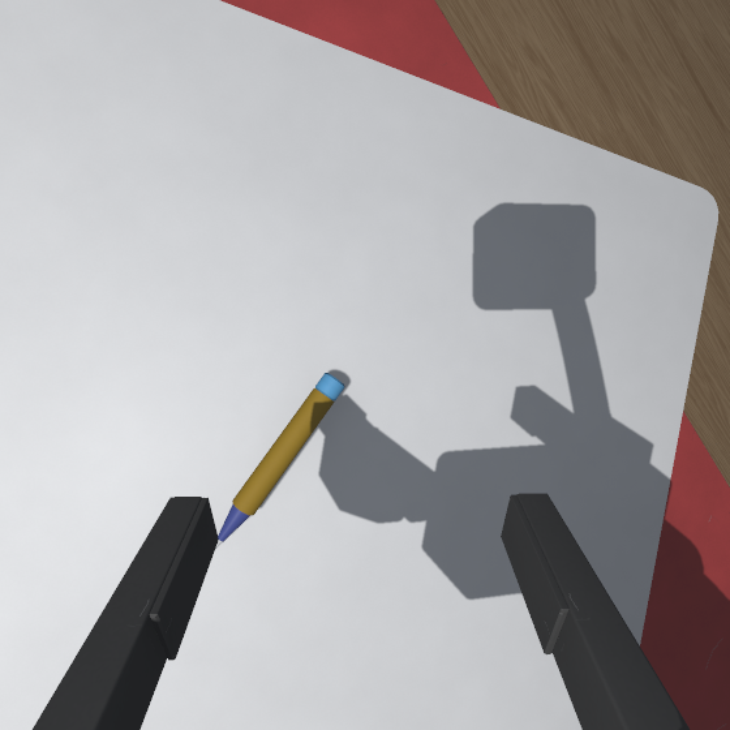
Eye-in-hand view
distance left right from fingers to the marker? 38 mm to the left
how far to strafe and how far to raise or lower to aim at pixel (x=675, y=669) 192 mm to the right; 190 mm down
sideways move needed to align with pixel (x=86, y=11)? 132 mm to the left
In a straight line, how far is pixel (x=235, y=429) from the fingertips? about 113 mm
